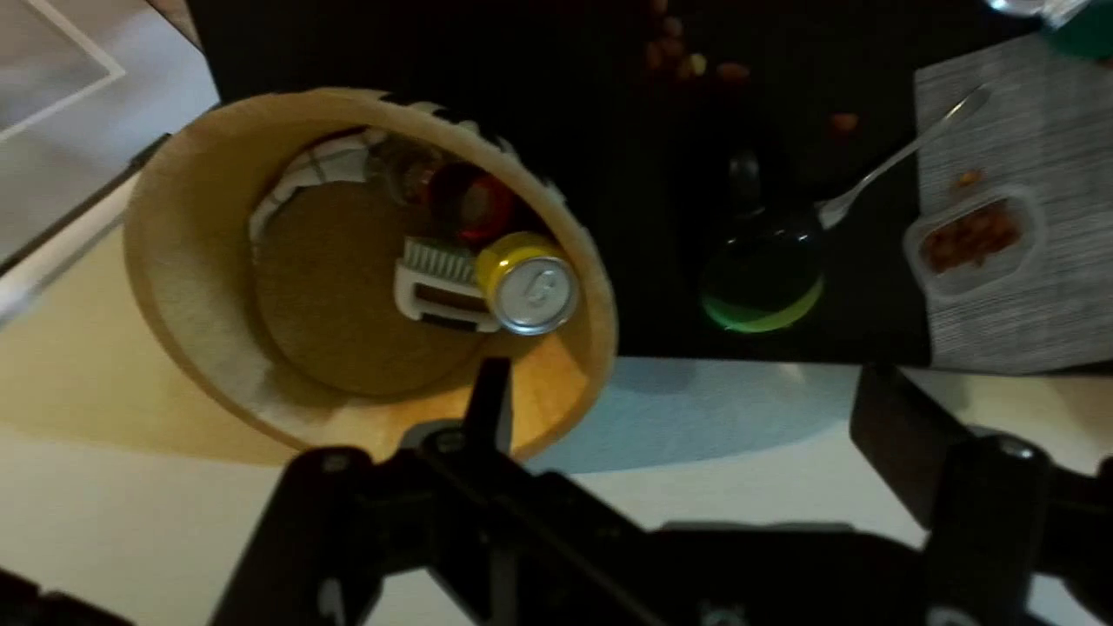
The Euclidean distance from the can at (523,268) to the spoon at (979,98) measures 34.8 centimeters.
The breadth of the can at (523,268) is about 5.5 centimeters.
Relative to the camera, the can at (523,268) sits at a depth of 37.1 centimeters.
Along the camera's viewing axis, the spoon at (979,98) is 44.8 centimeters out.
